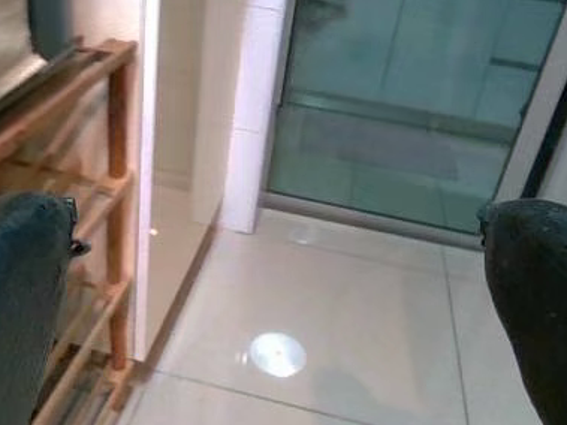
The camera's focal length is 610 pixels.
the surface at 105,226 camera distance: 82.5 centimeters
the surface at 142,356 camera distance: 97.0 centimeters
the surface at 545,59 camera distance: 125.9 centimeters
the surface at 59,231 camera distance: 9.0 centimeters
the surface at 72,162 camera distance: 79.4 centimeters
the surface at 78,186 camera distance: 77.9 centimeters
